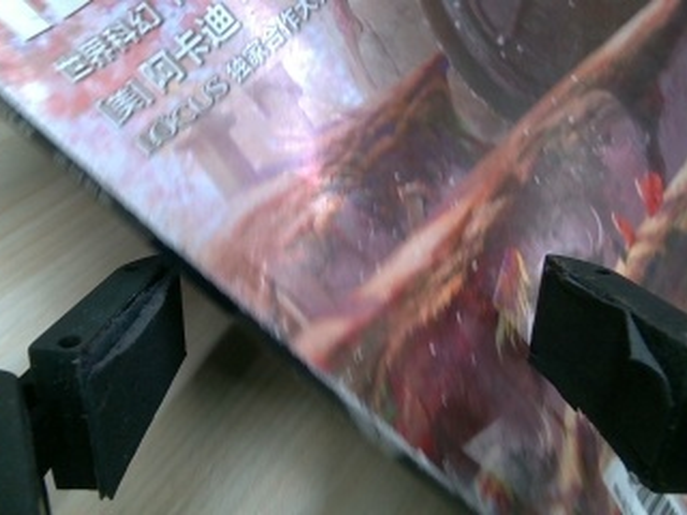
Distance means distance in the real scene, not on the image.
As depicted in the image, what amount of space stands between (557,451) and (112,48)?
4.34 inches

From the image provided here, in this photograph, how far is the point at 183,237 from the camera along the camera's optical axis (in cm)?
7.1

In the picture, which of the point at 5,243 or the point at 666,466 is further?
the point at 5,243

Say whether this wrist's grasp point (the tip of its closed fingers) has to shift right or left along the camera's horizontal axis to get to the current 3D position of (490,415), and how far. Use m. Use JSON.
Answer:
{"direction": "right", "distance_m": 0.023}

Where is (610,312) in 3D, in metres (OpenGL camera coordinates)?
(0.041, -0.008, -0.074)

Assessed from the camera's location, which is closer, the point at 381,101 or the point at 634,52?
the point at 381,101

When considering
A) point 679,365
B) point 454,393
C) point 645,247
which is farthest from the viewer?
point 645,247

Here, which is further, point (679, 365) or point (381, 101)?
point (381, 101)

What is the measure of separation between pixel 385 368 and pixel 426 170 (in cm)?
3.9

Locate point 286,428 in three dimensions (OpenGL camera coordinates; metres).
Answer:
(-0.014, -0.041, -0.110)

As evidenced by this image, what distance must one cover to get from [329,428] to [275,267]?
55mm

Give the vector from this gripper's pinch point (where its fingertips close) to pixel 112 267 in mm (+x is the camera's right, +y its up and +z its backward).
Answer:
(-64, 5, -5)

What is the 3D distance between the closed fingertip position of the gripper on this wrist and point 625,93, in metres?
0.08

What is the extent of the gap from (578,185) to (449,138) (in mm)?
34

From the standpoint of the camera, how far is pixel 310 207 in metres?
0.08

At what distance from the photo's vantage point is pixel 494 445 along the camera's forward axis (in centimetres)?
8.6

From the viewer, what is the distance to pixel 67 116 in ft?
0.26

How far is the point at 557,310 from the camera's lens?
86mm

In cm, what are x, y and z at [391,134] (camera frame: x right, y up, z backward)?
(0.9, 2.4, -9.1)

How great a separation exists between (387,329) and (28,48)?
0.262 ft

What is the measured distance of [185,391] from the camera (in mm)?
108

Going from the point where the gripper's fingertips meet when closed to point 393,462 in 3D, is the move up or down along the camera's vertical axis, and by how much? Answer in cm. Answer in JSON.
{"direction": "down", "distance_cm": 4.2}

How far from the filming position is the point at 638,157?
4.63 inches

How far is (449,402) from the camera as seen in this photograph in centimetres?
8.4

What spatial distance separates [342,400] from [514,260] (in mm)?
45

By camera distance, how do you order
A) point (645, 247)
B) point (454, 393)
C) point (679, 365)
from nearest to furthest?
point (679, 365) → point (454, 393) → point (645, 247)

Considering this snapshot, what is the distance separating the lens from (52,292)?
0.11 m
